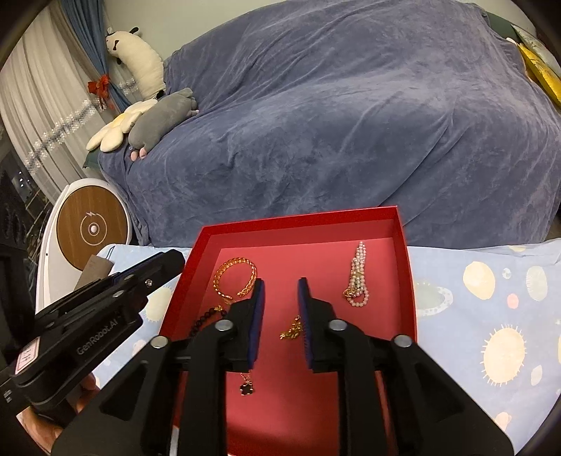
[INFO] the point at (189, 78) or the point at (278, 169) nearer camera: point at (278, 169)
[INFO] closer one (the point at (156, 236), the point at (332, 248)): point at (332, 248)
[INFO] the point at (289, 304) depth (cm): 22.0
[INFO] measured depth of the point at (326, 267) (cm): 23.3
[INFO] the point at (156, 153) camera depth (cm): 82.3
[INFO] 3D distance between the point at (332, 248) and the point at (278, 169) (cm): 45.5
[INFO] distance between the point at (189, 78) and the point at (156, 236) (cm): 98.6
